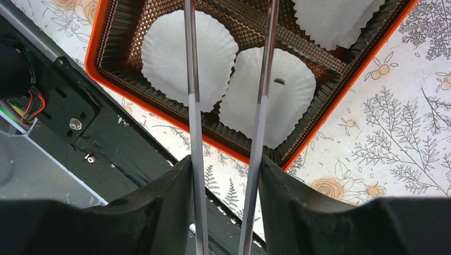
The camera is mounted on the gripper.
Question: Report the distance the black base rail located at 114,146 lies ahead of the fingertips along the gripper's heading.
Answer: ~87 millimetres

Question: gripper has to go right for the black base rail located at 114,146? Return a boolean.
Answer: False

